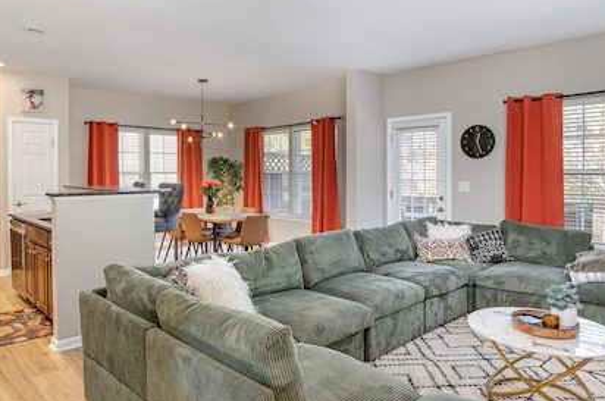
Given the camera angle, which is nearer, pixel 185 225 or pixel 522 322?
pixel 522 322

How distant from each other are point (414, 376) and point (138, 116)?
6.33 meters

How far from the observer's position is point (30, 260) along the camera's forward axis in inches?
168

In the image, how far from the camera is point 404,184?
6485mm

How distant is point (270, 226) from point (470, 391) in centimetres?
557

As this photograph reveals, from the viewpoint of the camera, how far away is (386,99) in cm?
658

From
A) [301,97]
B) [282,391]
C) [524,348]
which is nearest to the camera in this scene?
[282,391]

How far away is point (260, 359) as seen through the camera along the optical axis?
5.05ft

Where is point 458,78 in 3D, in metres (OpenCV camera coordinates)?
(1.96, -1.55, 5.82)

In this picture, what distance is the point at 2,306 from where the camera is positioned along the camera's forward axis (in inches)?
176

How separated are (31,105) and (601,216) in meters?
7.01

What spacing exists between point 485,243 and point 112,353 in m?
3.79

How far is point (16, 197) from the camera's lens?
5.81m

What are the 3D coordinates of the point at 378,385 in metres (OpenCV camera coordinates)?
(0.31, 0.77, 1.97)

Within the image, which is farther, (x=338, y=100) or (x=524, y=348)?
(x=338, y=100)

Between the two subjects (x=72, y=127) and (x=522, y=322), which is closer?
(x=522, y=322)

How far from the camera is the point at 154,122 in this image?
7867mm

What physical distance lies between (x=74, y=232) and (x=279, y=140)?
5.00 meters

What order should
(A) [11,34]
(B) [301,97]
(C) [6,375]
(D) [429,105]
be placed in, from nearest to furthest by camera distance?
1. (C) [6,375]
2. (A) [11,34]
3. (D) [429,105]
4. (B) [301,97]

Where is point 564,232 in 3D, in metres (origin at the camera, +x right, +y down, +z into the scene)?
(2.52, 0.30, 4.61)

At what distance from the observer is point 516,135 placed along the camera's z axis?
17.4ft

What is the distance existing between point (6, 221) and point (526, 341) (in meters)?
6.07

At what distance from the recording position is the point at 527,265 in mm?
4559
